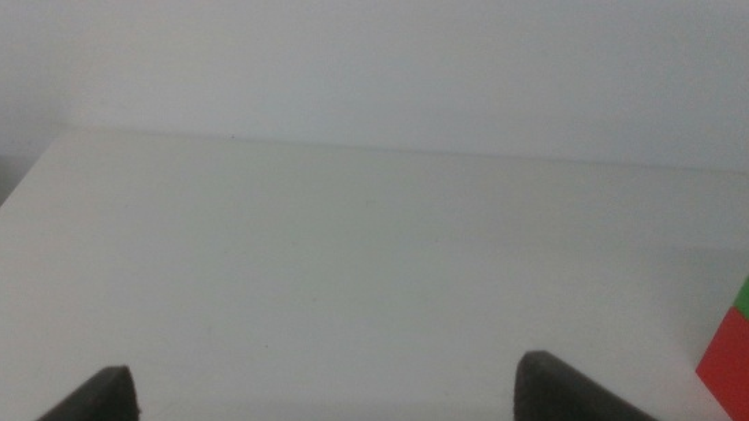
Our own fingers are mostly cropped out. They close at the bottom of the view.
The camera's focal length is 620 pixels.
**Question:** how far is the red cube at pixel x=727, y=362 in front of gripper along the direction its pointing
Use cm.
**Answer:** 18.8

**Question:** Find the left/right offset of the green cube at pixel x=742, y=293 relative to the tips of the gripper. Use cm.
**Answer:** right: 23.0

**Question:** Is the green cube at pixel x=742, y=293 beyond where the jaws end up after a 10 cm advance along their pointing direction? Write 1 for yes and 0 for no.
**Answer:** 1

**Question:** Right or left: which way to slide the gripper toward the red cube at pixel x=727, y=362?
**Answer:** right

